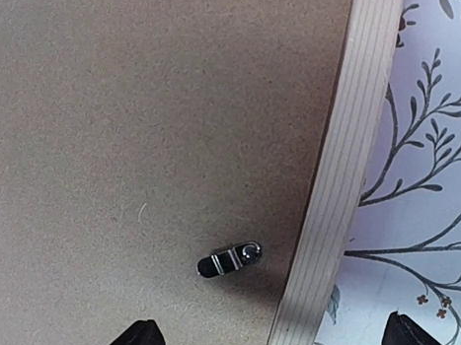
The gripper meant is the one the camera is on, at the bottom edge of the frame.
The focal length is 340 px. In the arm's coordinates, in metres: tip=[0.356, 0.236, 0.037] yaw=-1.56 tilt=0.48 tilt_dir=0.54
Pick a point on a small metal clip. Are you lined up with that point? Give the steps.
Small metal clip: pixel (243, 254)
Where the gripper would land: (282, 316)
Error right in the picture ~ -0.015 m
Error up in the picture ~ 0.021 m
Picture right, in the arm's axes = (cos(yaw), sin(yaw)) = (cos(-1.56), sin(-1.56)) = (0.011, -1.000)
Picture up, in the arm's axes = (-sin(yaw), cos(yaw)) = (1.000, 0.011)
Move = error right * picture right + error up * picture up = -0.015 * (0.011, -1.000) + 0.021 * (1.000, 0.011) = (0.021, 0.015) m
Target = tip + move = (0.356, 0.236) + (0.021, 0.015) = (0.377, 0.251) m
Length of the move = sqrt(0.021**2 + 0.015**2) = 0.026 m
Lined up (within 0.02 m)? 0.026 >= 0.02, so no
